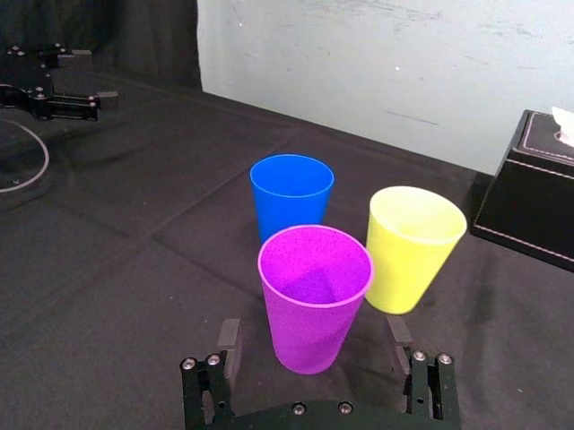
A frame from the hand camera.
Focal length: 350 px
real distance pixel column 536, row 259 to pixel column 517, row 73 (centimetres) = 42
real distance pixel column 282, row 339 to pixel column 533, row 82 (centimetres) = 64
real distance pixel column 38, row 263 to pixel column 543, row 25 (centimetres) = 74
